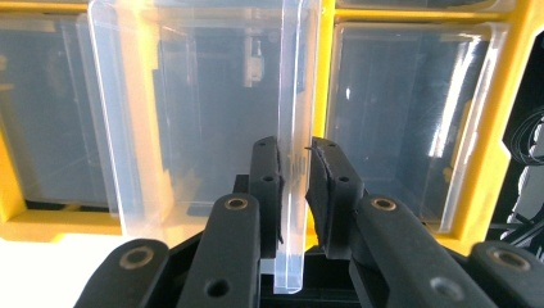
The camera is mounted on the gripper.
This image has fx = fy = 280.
What is the true 3D distance from the point at 253,55 to the point at 411,202, in inches? About 5.2 inches.
distance from camera to the point at 417,104, in inches? About 6.1 inches.
Distance from the point at 413,31 to the point at 404,254, in inches? About 5.1 inches.
Compare the depth of the point at 411,202 and the point at 413,31. Which is farther? The point at 411,202.
Tell me how far into the scene the point at 481,42 sits, measured from the camera. (in inches) About 5.5 inches.
Could you estimate how far the point at 253,55 is from the camera, in inches? About 6.1 inches.
Tell me the distance between the camera and the point at 466,31. (in inches) About 5.5 inches.
